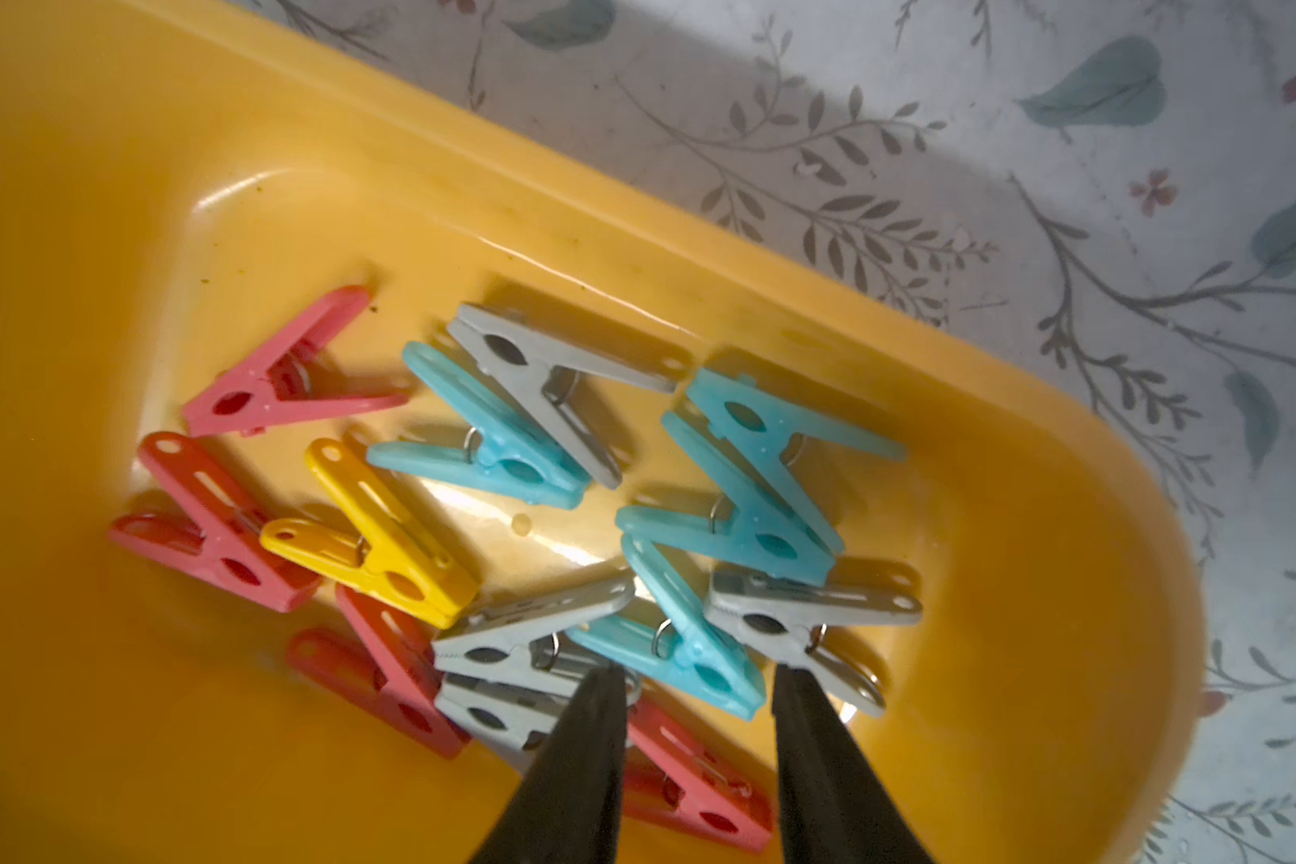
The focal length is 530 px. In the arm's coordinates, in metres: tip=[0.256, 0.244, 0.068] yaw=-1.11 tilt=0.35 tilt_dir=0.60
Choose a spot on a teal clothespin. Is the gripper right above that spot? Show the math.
Teal clothespin: pixel (684, 650)
Going straight down, the gripper lands at: (709, 582)
Error right in the image ≈ -0.007 m
Error up in the image ≈ -0.018 m
Image right, in the arm's axes = (cos(yaw), sin(yaw)) = (cos(-1.11), sin(-1.11)) = (0.445, -0.896)
Image up, in the arm's axes = (-sin(yaw), cos(yaw)) = (0.896, 0.445)
Move = error right × image right + error up × image up = -0.007 × (0.445, -0.896) + (-0.018) × (0.896, 0.445) = (-0.019, -0.002) m
Goal = tip + move = (0.256, 0.244) + (-0.019, -0.002) = (0.237, 0.242) m
Length of the move = √((-0.019)² + (-0.002)²) = 0.019 m
Lined up (within 0.02 m)? 0.019 < 0.02, so yes
